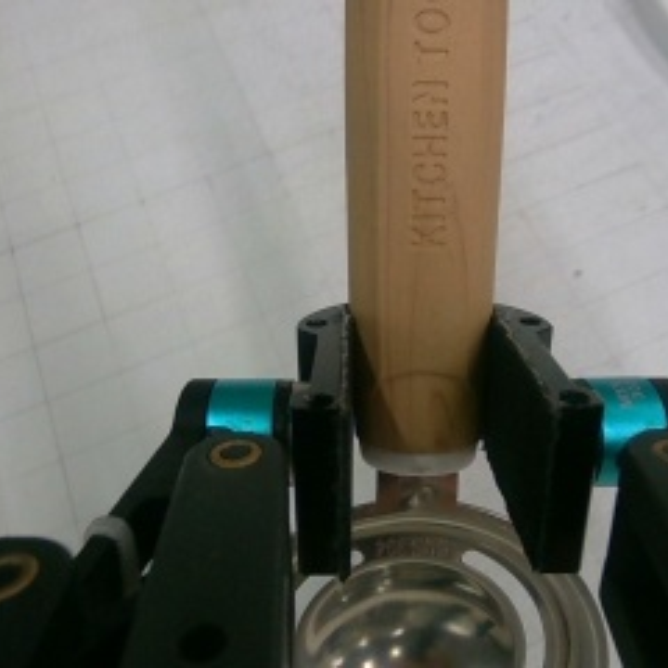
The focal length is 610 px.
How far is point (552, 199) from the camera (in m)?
0.208
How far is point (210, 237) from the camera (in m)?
0.207
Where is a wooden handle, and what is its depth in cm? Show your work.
Position in the image: (427, 45)
Endpoints: (352, 237), (494, 237)
Apparent span = 494 - 352 = 142 px
Real span ≈ 2.2 cm
Distance = focal length × real span / apparent span = 610 × 2.2 / 142 = 9.5 cm
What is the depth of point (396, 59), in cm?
8.7
